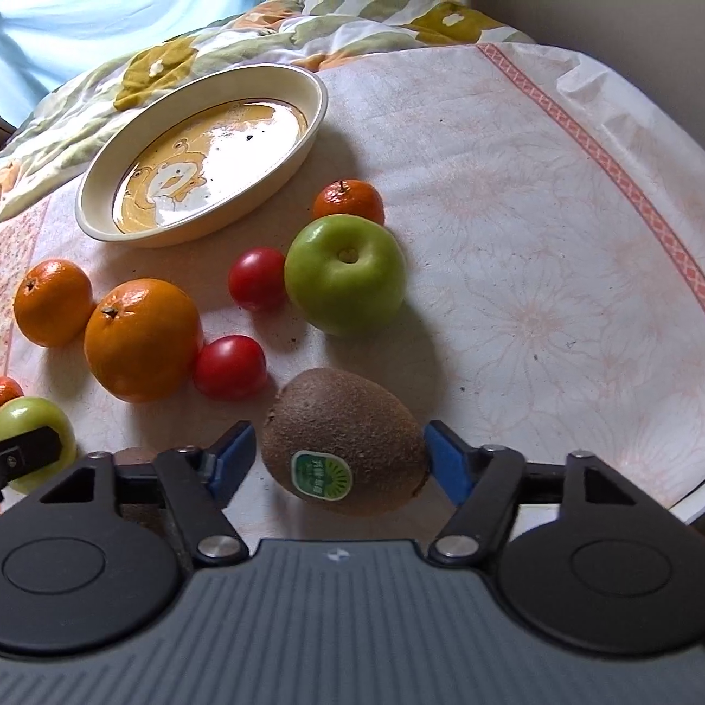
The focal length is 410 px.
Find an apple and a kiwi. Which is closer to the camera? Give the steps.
Apple: pixel (344, 263), depth: about 15.7 cm
Kiwi: pixel (341, 441), depth: about 11.5 cm
Depths: 11.5 < 15.7
Answer: kiwi
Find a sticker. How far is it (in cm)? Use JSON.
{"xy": [323, 475], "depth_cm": 11.4}
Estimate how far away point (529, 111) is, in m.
0.24
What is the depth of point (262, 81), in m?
0.28
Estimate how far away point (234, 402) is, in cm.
18.5
